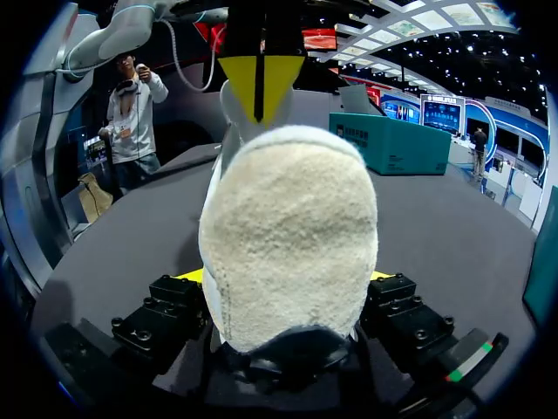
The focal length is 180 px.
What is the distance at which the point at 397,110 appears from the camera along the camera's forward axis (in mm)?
4159

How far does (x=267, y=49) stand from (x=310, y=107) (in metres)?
2.630

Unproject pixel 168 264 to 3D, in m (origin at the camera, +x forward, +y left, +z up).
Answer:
(0.154, 0.116, -0.065)

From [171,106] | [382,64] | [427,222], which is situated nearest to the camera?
[427,222]

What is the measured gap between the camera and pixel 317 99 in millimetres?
2330

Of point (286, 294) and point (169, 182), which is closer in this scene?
point (286, 294)

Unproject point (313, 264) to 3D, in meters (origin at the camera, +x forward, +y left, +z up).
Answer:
(0.051, -0.009, -0.018)

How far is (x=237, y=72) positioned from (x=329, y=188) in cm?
7.4

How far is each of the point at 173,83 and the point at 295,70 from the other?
288.1 cm

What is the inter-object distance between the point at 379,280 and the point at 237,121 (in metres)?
0.107

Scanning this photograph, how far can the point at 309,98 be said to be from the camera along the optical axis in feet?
7.549

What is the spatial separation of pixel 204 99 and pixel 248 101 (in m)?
2.615

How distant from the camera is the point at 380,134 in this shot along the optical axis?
37.4cm

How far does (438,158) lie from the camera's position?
394mm

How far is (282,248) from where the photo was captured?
5.0 cm

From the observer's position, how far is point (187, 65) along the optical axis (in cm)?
186.1

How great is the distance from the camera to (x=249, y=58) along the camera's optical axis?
0.070 metres

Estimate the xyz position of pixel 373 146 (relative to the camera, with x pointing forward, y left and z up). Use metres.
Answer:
(0.409, -0.227, 0.138)

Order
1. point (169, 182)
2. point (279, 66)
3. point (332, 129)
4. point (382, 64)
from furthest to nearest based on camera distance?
point (382, 64) > point (332, 129) > point (169, 182) > point (279, 66)

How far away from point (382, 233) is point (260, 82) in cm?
20.3

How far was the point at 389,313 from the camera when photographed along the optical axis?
5.4 centimetres

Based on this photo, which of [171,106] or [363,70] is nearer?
[171,106]

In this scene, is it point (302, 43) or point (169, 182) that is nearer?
point (302, 43)
